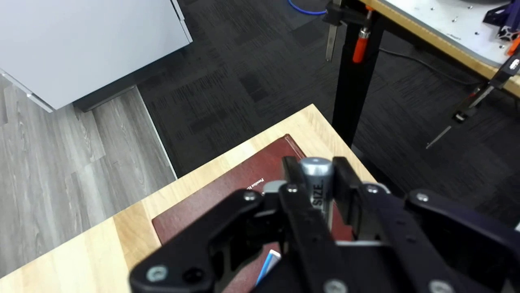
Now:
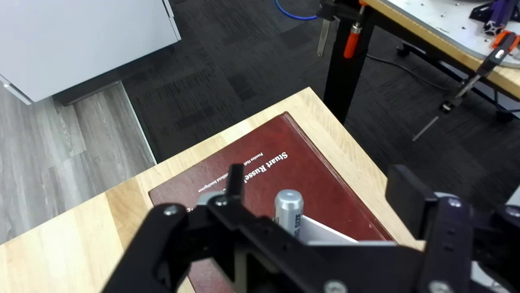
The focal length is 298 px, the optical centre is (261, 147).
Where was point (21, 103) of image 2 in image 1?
[43, 111]
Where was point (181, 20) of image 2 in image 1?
[193, 22]
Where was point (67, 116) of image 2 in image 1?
[87, 122]
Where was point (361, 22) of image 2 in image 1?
[369, 27]
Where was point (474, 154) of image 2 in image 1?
[498, 151]
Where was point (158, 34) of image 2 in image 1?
[168, 38]
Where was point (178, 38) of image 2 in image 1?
[190, 40]
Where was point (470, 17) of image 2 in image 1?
[484, 21]
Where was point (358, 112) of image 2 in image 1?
[373, 111]
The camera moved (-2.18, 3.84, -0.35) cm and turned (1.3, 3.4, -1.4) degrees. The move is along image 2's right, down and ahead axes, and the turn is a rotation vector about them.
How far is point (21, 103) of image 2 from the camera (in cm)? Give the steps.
Match in image 1: (43, 111)
Lens distortion: small
With the camera's turn undone = (43, 111) rotated by (-1.3, -3.4, 1.4) degrees = (16, 111)
Disparity in y = 111 - 103 = 8 px, too small to triangulate
Depth ≈ 160.1 cm
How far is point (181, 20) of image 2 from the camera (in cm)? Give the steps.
Match in image 1: (193, 22)
Lens distortion: small
With the camera's turn undone = (193, 22) rotated by (-1.3, -3.4, 1.4) degrees = (178, 26)
Disparity in y = 26 - 20 = 6 px, too small to triangulate
Depth ≈ 182.2 cm
